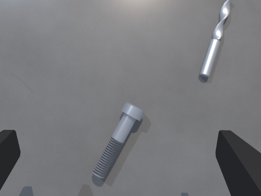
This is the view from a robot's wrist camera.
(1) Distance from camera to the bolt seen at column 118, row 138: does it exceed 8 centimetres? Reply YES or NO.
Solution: YES.
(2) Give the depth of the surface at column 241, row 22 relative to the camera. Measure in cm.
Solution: Depth: 19.2 centimetres.
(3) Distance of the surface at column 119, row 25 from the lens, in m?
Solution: Its depth is about 0.187 metres.
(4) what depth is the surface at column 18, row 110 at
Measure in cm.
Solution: It's about 18.1 centimetres away.
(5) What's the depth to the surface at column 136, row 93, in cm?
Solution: That's 18.6 centimetres.
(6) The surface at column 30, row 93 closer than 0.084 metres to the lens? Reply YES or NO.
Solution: NO.
